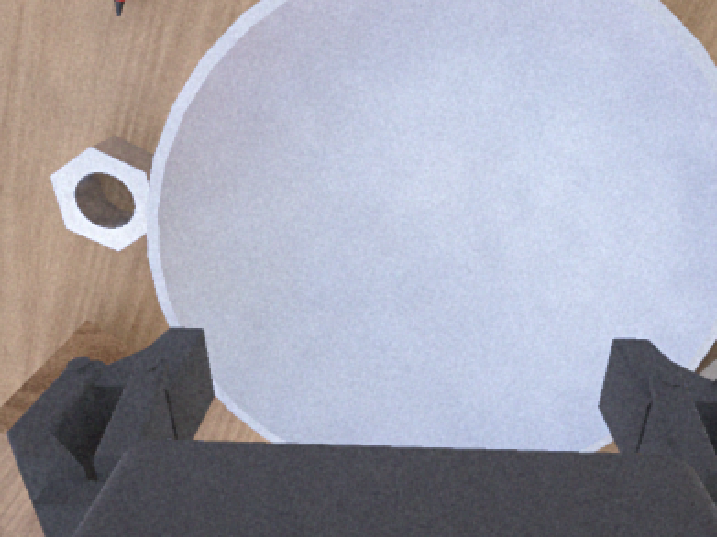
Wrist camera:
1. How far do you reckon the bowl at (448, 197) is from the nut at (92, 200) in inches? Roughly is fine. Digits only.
5
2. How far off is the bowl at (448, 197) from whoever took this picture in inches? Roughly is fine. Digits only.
8
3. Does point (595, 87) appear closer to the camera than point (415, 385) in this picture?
yes
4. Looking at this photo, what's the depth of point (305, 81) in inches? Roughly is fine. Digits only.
6
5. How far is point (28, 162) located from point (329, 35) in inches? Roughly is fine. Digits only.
5
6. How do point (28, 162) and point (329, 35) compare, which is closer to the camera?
point (329, 35)
